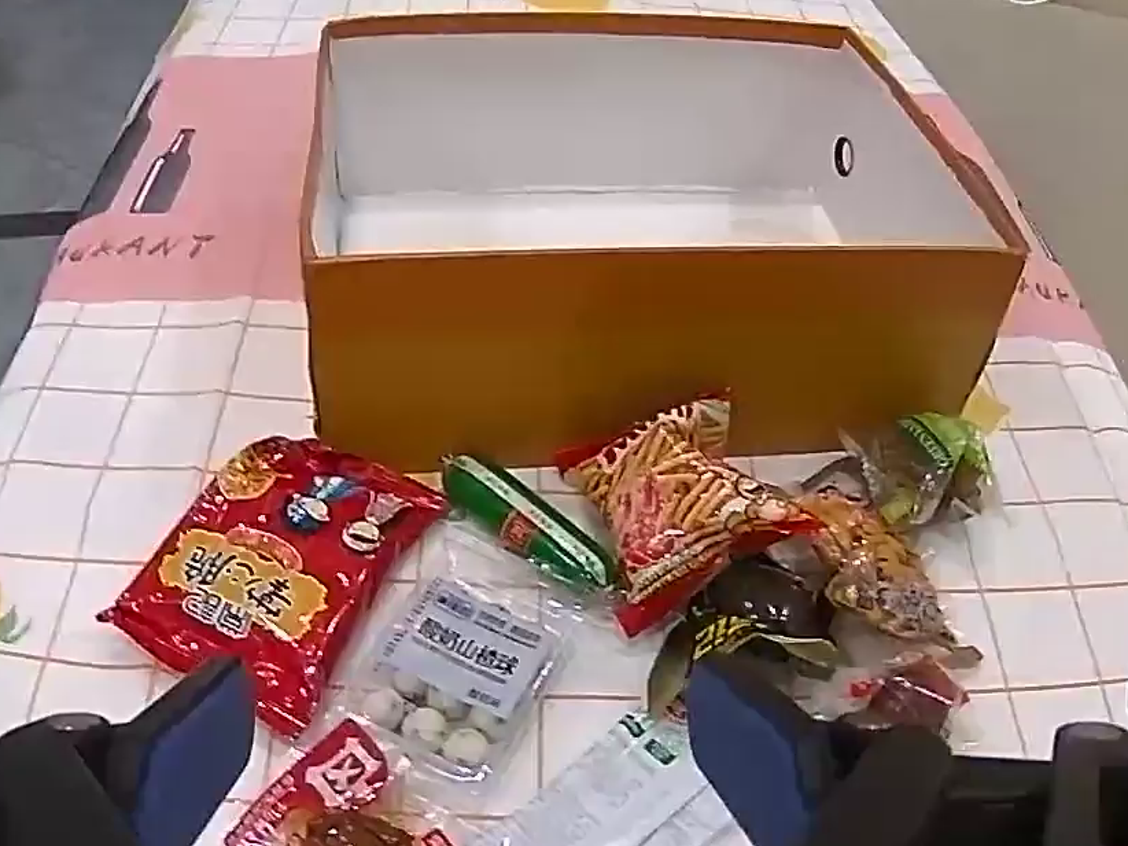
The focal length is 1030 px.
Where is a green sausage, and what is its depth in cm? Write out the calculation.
Location: (529, 523)
Edge pixels: (441, 467), (615, 581)
Span in the image = √((615 - 441)² + (581 - 467)²) = 208 px
Real span ≈ 8.6 cm
Depth = focal length · real span / span in the image = 1030 · 8.6 / 208 = 42.6 cm
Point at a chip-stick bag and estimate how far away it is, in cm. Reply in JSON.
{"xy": [673, 508], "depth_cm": 37.3}
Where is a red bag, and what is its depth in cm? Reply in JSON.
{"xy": [261, 578], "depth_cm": 37.2}
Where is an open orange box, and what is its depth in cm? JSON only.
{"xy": [658, 352], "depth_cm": 39.8}
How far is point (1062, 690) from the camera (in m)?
0.363
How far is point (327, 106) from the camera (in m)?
0.474
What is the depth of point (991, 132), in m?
0.687
